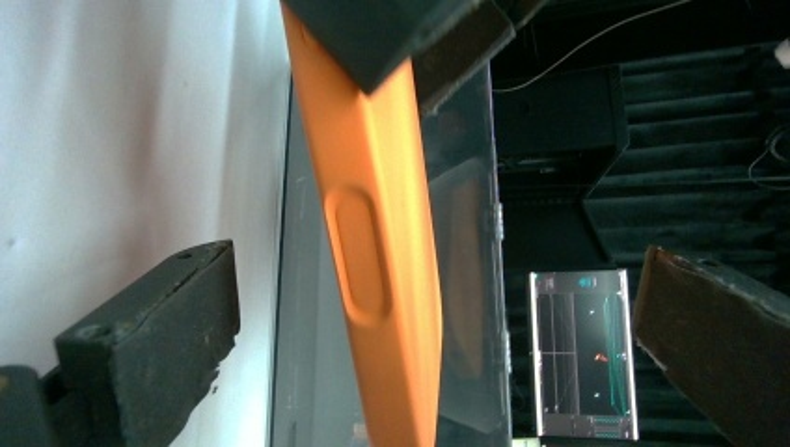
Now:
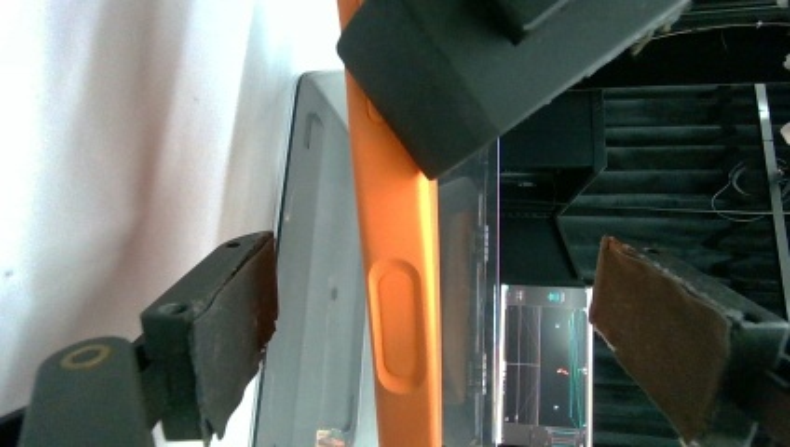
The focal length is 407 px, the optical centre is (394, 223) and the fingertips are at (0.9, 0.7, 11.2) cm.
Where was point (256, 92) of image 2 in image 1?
[248, 76]
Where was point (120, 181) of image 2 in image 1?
[116, 167]
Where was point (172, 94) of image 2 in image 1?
[161, 78]
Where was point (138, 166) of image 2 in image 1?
[133, 150]
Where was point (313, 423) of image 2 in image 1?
[344, 414]
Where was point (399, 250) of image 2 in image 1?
[350, 175]
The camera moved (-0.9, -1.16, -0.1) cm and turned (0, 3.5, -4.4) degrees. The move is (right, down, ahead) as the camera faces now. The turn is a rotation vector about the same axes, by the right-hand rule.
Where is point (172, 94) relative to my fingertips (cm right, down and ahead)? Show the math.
Match in image 1: (161, 78)
Lens distortion: small
Without the rotation = (161, 78) rotated by (0, -3.5, 4.4) degrees = (139, 54)
Disparity in y = 54 - 94 = -40 px
Pixels from centre = 54 - 223 = -169 px
Depth = (focal length · move down - pixels from centre · move ahead) / disparity = (407 · (-1.16) - (-169) · (-0.1)) / (-40) = (-472.12 - 16.9) / (-40) = -489.02 / (-40) = 12.2 cm
Right of the camera = (x - centre x) · depth / focal length = (172 - 394) · 12.2 / 407 = -6.7 cm
Down from the camera = (y - centre y) · depth / focal length = (94 - 223) · 12.2 / 407 = -3.9 cm
From the fingertips = (right, down, depth) - fingertips = (-6.7, -3.9, 12.2) - (0.9, 0.7, 11.2) = (-7.6, -4.6, 1.0) cm
Between the fingers? no
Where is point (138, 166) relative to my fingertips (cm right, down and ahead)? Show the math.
Match in image 1: (133, 150)
Lens distortion: small
Without the rotation = (133, 150) rotated by (0, -3.5, 4.4) degrees = (103, 125)
Disparity in y = 125 - 166 = -41 px
Pixels from centre = 125 - 223 = -98 px
Depth = (focal length · move down - pixels from centre · move ahead) / disparity = (407 · (-1.16) - (-98) · (-0.1)) / (-41) = (-472.12 - 9.8) / (-41) = -481.92 / (-41) = 11.8 cm
Right of the camera = (x - centre x) · depth / focal length = (138 - 394) · 11.8 / 407 = -7.4 cm
Down from the camera = (y - centre y) · depth / focal length = (166 - 223) · 11.8 / 407 = -1.7 cm
From the fingertips = (right, down, depth) - fingertips = (-7.4, -1.7, 11.8) - (0.9, 0.7, 11.2) = (-8.3, -2.4, 0.6) cm
Between the fingers? no
